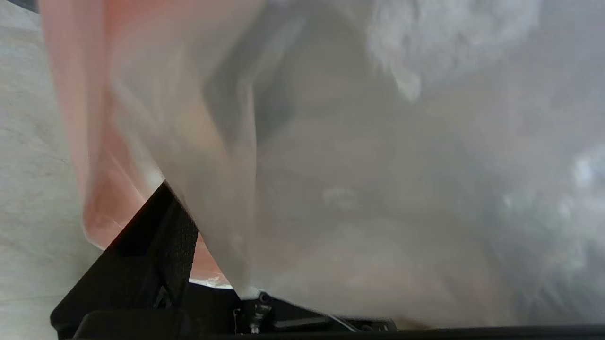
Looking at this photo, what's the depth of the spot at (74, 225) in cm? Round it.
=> 42
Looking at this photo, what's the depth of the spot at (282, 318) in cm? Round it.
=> 36
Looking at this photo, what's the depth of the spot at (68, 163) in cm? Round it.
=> 37
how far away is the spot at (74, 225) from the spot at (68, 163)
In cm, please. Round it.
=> 10
